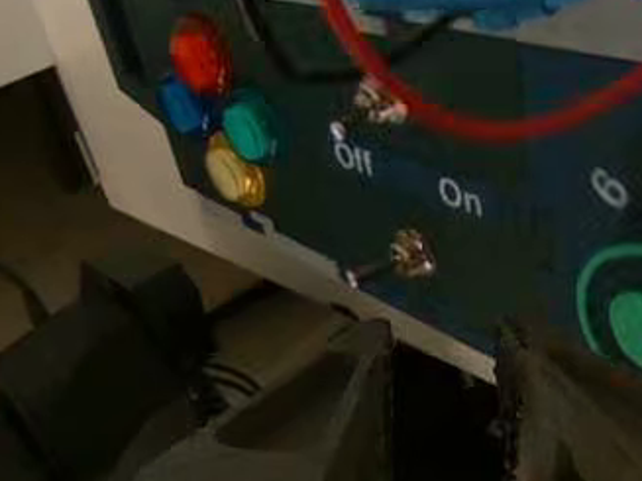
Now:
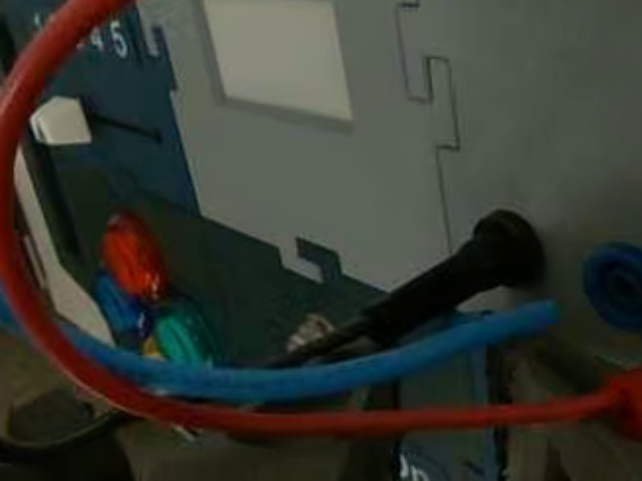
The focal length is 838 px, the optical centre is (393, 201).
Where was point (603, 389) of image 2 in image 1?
on the gripper
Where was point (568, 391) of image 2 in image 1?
on the gripper
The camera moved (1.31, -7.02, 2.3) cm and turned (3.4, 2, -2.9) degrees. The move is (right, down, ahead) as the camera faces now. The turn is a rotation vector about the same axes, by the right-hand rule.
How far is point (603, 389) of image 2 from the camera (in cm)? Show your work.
Match in image 1: it moves with the camera, so can't triangulate
Depth ≈ 9.8 cm
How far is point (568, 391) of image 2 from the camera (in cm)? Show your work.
Match in image 1: it moves with the camera, so can't triangulate
Depth ≈ 10.3 cm
